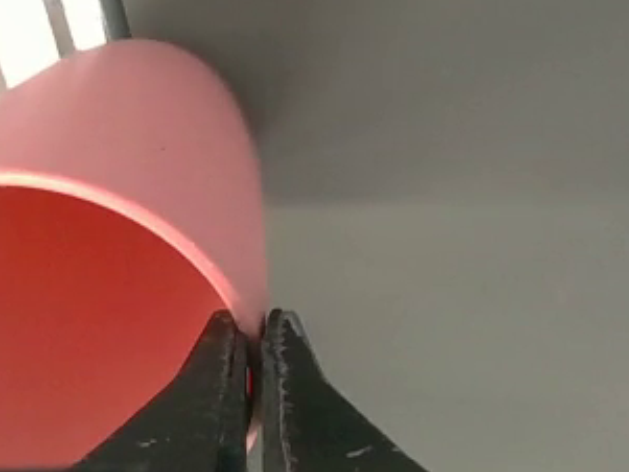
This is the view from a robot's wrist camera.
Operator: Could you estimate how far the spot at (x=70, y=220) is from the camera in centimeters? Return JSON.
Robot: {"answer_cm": 20.2}
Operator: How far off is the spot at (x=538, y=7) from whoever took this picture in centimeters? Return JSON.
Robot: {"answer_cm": 19.0}
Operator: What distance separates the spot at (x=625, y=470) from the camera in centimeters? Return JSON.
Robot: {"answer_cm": 24.6}
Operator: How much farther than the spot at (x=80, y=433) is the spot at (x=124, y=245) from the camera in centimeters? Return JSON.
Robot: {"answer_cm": 3.7}
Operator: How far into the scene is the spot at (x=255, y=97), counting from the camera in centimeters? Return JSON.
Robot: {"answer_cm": 22.3}
